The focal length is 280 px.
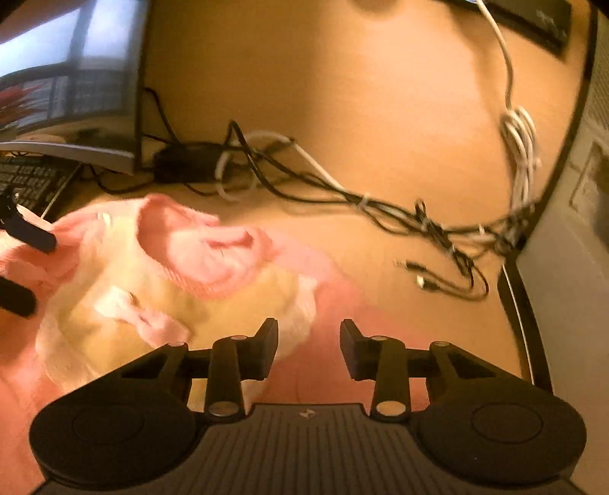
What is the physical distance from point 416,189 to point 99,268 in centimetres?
35.6

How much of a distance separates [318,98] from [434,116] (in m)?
0.14

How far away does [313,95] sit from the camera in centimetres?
30.4

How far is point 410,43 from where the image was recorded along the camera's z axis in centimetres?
23.5

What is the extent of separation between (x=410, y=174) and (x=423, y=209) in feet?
0.15

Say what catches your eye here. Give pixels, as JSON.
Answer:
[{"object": "grey box", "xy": [571, 266]}, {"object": "coiled white cord", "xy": [521, 144]}, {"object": "keyboard", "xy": [30, 182]}]

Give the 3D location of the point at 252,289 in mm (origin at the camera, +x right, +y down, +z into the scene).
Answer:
(-41, 24, 206)

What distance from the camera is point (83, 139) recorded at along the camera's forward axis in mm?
185

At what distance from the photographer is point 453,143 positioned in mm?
285

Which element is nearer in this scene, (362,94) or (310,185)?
(362,94)

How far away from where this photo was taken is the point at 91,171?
0.32 m

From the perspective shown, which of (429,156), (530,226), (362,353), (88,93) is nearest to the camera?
(362,353)

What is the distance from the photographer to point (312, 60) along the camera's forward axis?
0.911 ft

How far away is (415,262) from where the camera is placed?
0.29 metres

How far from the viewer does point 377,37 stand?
242 millimetres

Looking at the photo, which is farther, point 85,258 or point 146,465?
point 85,258

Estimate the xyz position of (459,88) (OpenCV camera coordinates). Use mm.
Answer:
(171, -188, 245)

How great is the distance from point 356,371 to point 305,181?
28.7 centimetres
